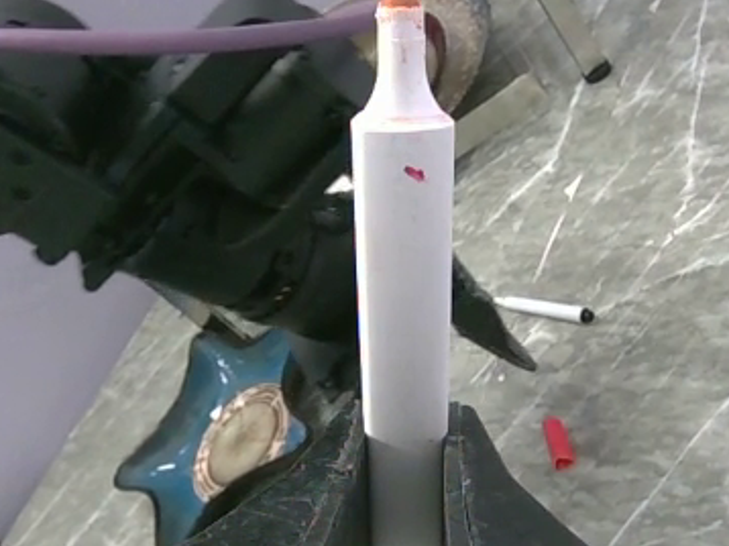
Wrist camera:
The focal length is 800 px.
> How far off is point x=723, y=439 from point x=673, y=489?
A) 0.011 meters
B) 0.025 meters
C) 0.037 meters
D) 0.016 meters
C
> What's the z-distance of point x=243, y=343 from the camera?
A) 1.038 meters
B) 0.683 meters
B
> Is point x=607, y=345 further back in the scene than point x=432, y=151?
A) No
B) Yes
B
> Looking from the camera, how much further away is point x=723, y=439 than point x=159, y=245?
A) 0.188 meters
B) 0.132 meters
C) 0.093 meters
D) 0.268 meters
C
